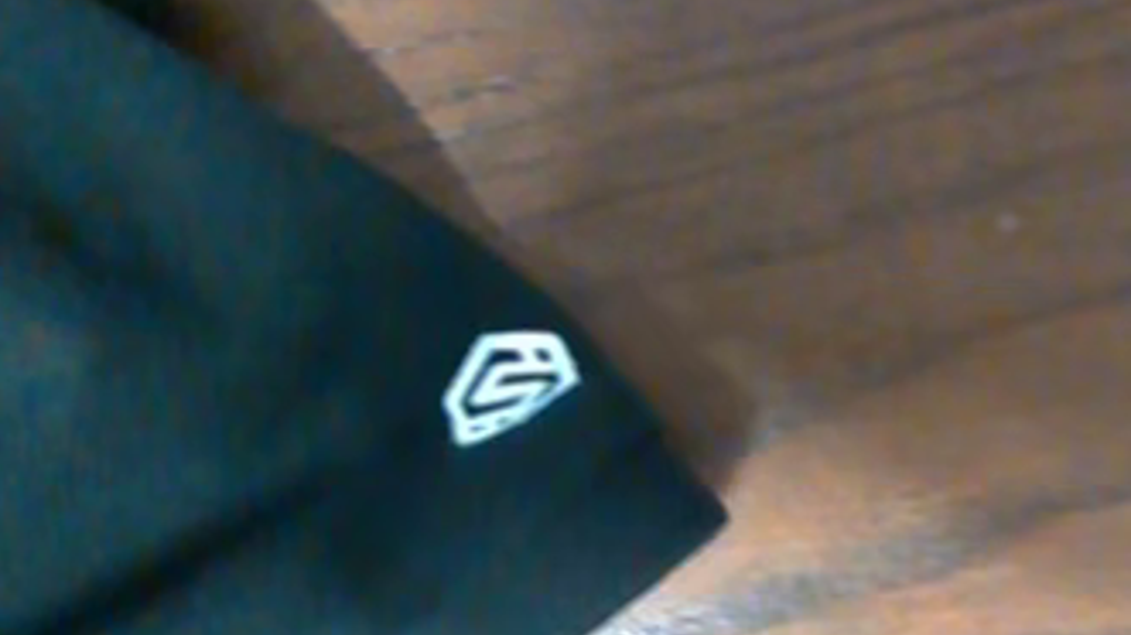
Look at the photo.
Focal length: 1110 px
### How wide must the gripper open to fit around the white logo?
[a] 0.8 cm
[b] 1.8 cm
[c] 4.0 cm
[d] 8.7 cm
b

